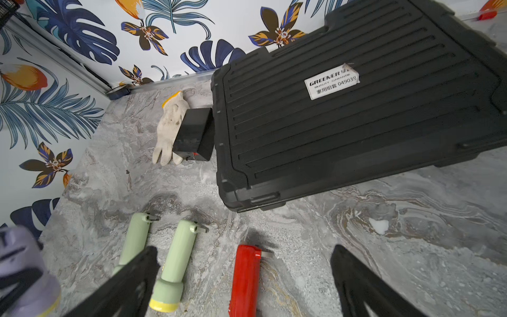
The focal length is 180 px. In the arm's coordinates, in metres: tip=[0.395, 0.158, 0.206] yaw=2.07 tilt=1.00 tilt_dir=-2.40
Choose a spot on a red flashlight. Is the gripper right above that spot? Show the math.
Red flashlight: pixel (244, 280)
Going straight down, the gripper lands at: (293, 258)
Gap right in the picture ≈ -0.066 m
Gap up in the picture ≈ -0.025 m
Picture right, in the arm's axes = (cos(yaw), sin(yaw)) = (cos(2.07), sin(2.07)) = (-0.479, 0.878)
Picture up, in the arm's axes = (-sin(yaw), cos(yaw)) = (-0.878, -0.479)
Move = gap right × picture right + gap up × picture up = -0.066 × (-0.479, 0.878) + (-0.025) × (-0.878, -0.479) = (0.054, -0.046) m
Target = tip + move = (0.395, 0.158) + (0.054, -0.046) = (0.449, 0.112) m
Length of the move = √(0.054² + (-0.046)²) = 0.071 m
Lined up (within 0.02 m)? 0.071 ≥ 0.02, so no
